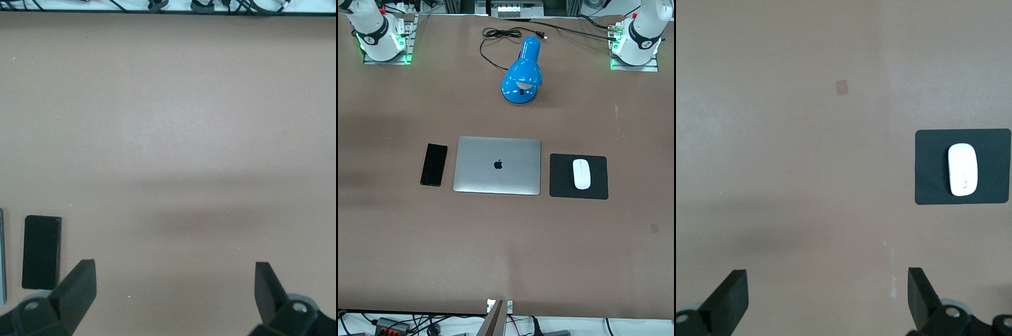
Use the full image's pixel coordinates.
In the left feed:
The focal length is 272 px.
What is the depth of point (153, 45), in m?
0.544
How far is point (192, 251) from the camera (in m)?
0.579
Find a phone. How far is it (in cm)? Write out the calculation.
Pixel: (42, 250)
Opposite edges: (40, 288), (43, 215)
Span in the image = sqrt((43 - 40)^2 + (288 - 215)^2) = 73 px
Actual span ≈ 15.7 cm
Distance from the camera = focal length * actual span / span in the image = 272 * 15.7 / 73 = 58.5 cm
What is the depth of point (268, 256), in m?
0.585
